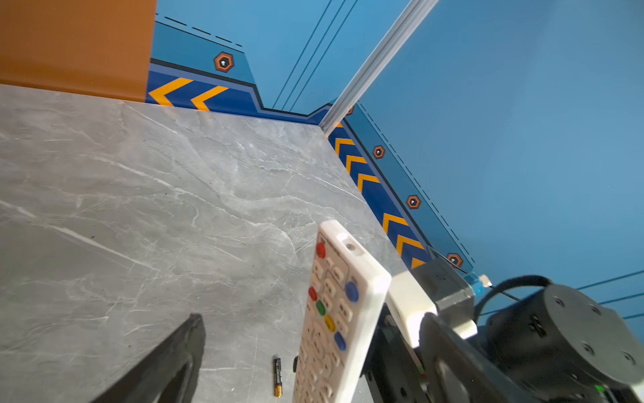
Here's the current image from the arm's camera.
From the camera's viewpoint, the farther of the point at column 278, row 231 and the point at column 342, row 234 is the point at column 278, row 231.
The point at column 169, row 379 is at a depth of 7 centimetres.
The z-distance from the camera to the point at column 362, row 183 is 84 centimetres.
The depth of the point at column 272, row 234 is 47 centimetres.
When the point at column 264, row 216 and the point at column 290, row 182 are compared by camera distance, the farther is the point at column 290, row 182.
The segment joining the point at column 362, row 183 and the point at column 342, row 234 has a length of 74 centimetres.
